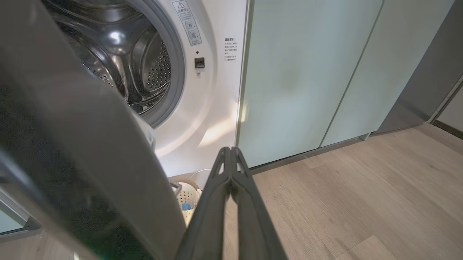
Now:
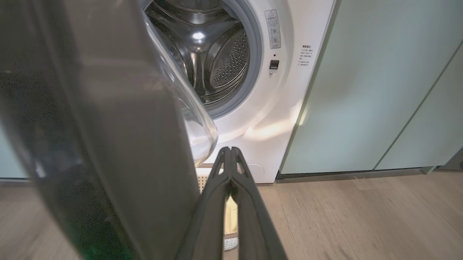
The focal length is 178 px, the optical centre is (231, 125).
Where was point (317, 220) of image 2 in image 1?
[277, 208]
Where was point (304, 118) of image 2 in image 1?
[244, 114]
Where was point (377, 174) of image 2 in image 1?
[324, 149]
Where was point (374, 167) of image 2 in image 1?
[320, 145]
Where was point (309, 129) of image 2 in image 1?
[253, 122]
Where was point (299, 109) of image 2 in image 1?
[238, 106]
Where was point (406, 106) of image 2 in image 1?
[337, 85]
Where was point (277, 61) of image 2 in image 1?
[202, 59]
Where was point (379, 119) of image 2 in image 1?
[315, 101]
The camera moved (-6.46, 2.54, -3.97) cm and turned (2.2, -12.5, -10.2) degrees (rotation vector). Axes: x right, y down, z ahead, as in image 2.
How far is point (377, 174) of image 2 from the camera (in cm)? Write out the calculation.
Match in image 1: (324, 149)
Lens distortion: too large to triangulate
Depth ≈ 82.6 cm
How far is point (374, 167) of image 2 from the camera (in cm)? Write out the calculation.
Match in image 1: (320, 145)
Lens distortion: too large to triangulate
Depth ≈ 72.6 cm
